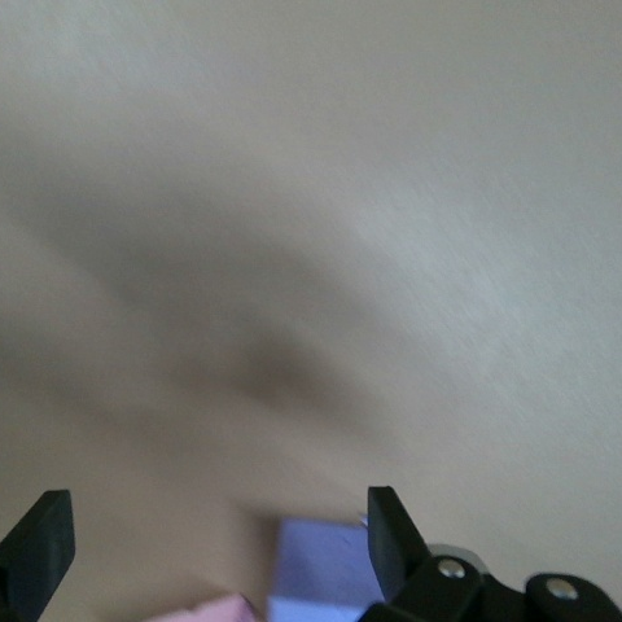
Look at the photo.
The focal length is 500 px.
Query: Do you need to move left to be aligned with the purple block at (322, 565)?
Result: No.
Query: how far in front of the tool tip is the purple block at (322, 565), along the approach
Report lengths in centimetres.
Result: About 3.6 cm.
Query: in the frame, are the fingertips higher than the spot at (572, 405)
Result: No.
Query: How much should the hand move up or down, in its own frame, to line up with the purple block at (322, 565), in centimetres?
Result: Down by 4.9 cm.
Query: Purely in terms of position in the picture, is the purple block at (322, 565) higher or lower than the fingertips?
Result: Lower.
